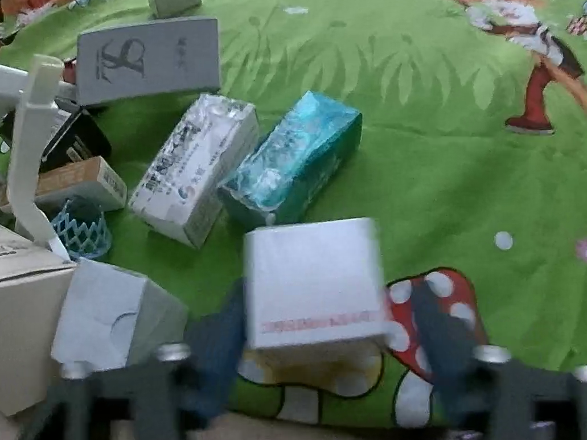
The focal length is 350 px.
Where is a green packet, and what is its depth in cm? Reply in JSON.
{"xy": [276, 182], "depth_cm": 13.9}
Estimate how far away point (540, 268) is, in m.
0.146
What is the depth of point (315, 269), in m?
0.104
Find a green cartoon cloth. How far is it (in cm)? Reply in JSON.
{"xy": [551, 161], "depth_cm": 18.0}
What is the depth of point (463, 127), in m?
0.191
